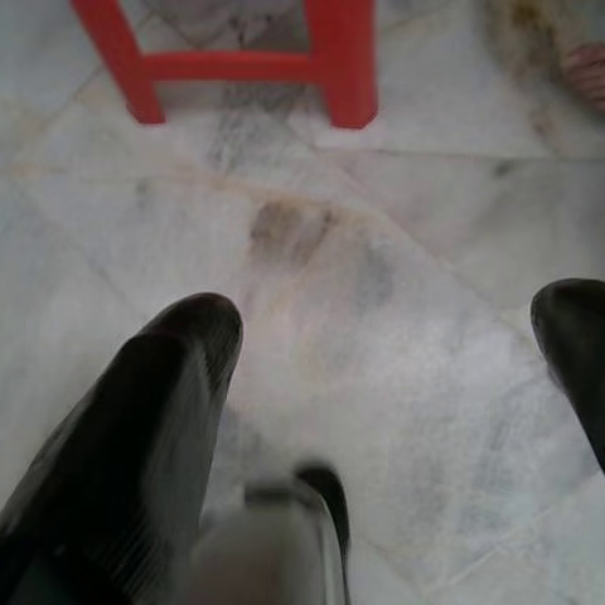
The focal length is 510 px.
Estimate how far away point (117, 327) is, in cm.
67.8
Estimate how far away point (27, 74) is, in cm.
76.3
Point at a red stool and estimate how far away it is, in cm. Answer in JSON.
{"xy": [339, 63], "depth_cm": 53.8}
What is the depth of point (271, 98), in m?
0.692
